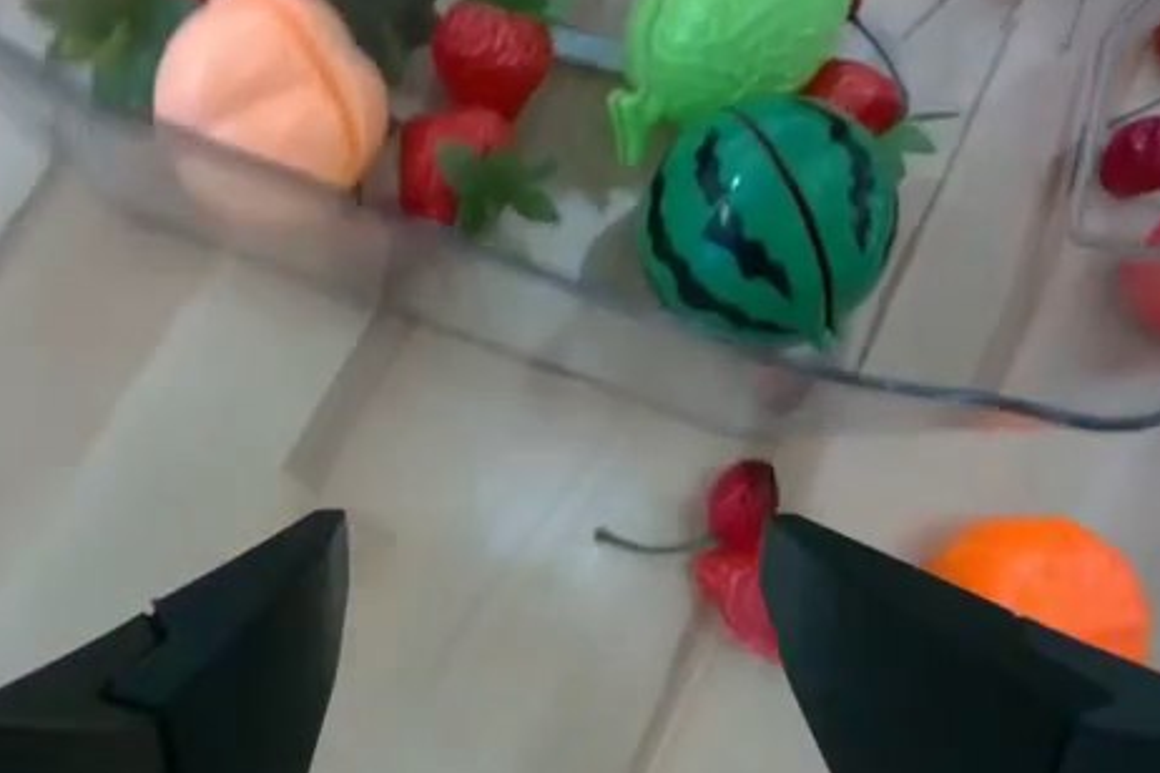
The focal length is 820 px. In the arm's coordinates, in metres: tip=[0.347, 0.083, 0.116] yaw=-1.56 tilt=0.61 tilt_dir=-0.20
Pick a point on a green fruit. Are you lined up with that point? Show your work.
Green fruit: pixel (729, 18)
Where the gripper would land if it went straight down: (463, 577)
Error right in the picture ~ 0.060 m
Error up in the picture ~ 0.136 m
Picture right, in the arm's axes = (cos(yaw), sin(yaw)) = (cos(-1.56), sin(-1.56)) = (0.011, -1.000)
Picture up, in the arm's axes = (-sin(yaw), cos(yaw)) = (1.000, 0.011)
Move = error right * picture right + error up * picture up = 0.060 * (0.011, -1.000) + 0.136 * (1.000, 0.011) = (0.137, -0.059) m
Goal = tip + move = (0.347, 0.083) + (0.137, -0.059) = (0.484, 0.024) m
Length of the move = sqrt(0.137**2 + (-0.059)**2) = 0.149 m
Lined up (within 0.02 m)? 0.149 >= 0.02, so no
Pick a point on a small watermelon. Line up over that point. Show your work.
Small watermelon: pixel (764, 222)
Where the gripper would land if it went straight down: (463, 577)
Error right in the picture ~ 0.058 m
Error up in the picture ~ 0.074 m
Picture right, in the arm's axes = (cos(yaw), sin(yaw)) = (cos(-1.56), sin(-1.56)) = (0.011, -1.000)
Picture up, in the arm's axes = (-sin(yaw), cos(yaw)) = (1.000, 0.011)
Move = error right * picture right + error up * picture up = 0.058 * (0.011, -1.000) + 0.074 * (1.000, 0.011) = (0.075, -0.057) m
Goal = tip + move = (0.347, 0.083) + (0.075, -0.057) = (0.422, 0.026) m
Length of the move = sqrt(0.075**2 + (-0.057)**2) = 0.094 m
Already lined up (within 0.02 m)? 0.094 >= 0.02, so no
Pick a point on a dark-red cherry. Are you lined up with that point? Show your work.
Dark-red cherry: pixel (741, 498)
Where the gripper would land if it went straight down: (463, 577)
Error right in the picture ~ 0.072 m
Error up in the picture ~ 0.021 m
Picture right, in the arm's axes = (cos(yaw), sin(yaw)) = (cos(-1.56), sin(-1.56)) = (0.011, -1.000)
Picture up, in the arm's axes = (-sin(yaw), cos(yaw)) = (1.000, 0.011)
Move = error right * picture right + error up * picture up = 0.072 * (0.011, -1.000) + 0.021 * (1.000, 0.011) = (0.022, -0.072) m
Goal = tip + move = (0.347, 0.083) + (0.022, -0.072) = (0.369, 0.011) m
Length of the move = sqrt(0.022**2 + (-0.072)**2) = 0.075 m
Lined up (within 0.02 m)? 0.075 >= 0.02, so no
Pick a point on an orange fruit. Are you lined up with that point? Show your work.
Orange fruit: pixel (1043, 583)
Where the gripper would land if it went straight down: (463, 577)
Error right in the picture ~ 0.143 m
Error up in the picture ~ -0.002 m
Picture right, in the arm's axes = (cos(yaw), sin(yaw)) = (cos(-1.56), sin(-1.56)) = (0.011, -1.000)
Picture up, in the arm's axes = (-sin(yaw), cos(yaw)) = (1.000, 0.011)
Move = error right * picture right + error up * picture up = 0.143 * (0.011, -1.000) + (-0.002) * (1.000, 0.011) = (0.000, -0.143) m
Goal = tip + move = (0.347, 0.083) + (0.000, -0.143) = (0.347, -0.060) m
Length of the move = sqrt(0.000**2 + (-0.143)**2) = 0.143 m
Lined up (within 0.02 m)? 0.143 >= 0.02, so no
